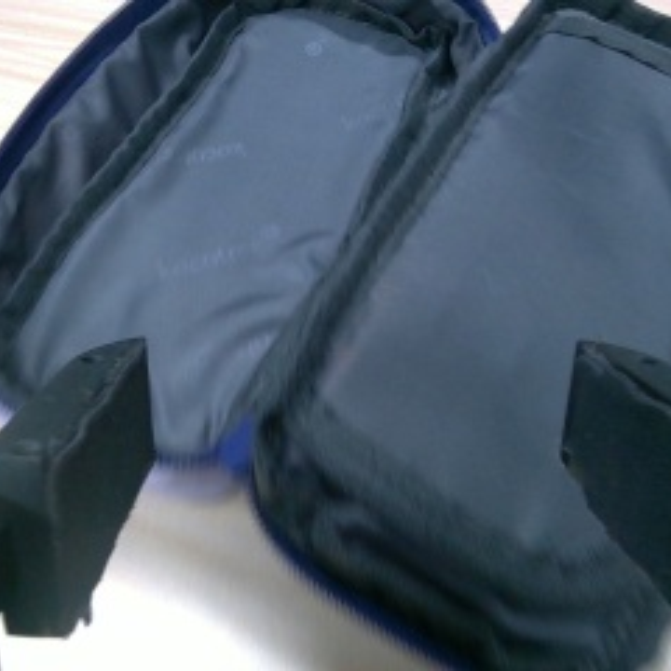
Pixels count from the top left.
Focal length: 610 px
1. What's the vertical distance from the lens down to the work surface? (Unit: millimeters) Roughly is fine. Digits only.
170
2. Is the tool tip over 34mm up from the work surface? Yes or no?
yes
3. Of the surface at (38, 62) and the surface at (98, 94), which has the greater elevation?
surface at (98, 94)
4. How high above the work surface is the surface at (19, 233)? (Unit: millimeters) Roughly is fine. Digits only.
25
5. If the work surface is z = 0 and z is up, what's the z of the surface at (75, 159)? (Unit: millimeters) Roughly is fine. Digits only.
26
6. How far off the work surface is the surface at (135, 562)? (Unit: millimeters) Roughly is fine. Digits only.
0
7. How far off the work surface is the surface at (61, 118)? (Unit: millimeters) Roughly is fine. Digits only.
37
